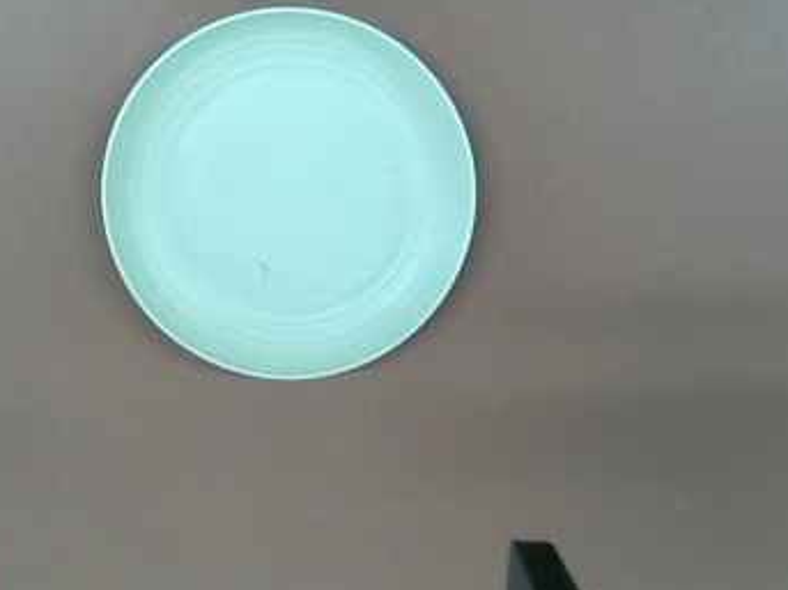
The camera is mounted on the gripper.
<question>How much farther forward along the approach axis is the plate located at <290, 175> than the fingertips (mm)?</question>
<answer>roughly 394 mm</answer>
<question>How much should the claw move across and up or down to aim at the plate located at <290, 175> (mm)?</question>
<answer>right by 0 mm, up by 53 mm</answer>
